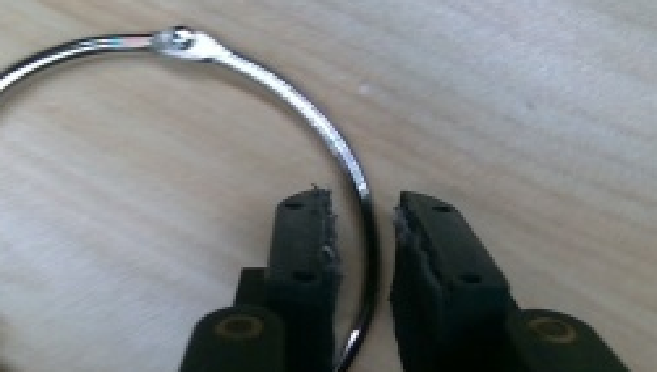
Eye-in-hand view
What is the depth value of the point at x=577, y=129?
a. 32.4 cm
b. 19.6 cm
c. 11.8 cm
c. 11.8 cm
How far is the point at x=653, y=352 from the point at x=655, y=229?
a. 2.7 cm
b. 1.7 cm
a. 2.7 cm
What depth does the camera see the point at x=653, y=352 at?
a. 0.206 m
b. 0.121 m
b. 0.121 m
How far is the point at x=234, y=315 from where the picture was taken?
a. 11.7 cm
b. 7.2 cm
b. 7.2 cm
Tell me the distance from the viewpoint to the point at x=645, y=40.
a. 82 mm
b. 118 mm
b. 118 mm
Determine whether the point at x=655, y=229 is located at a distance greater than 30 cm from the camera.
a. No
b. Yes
a. No
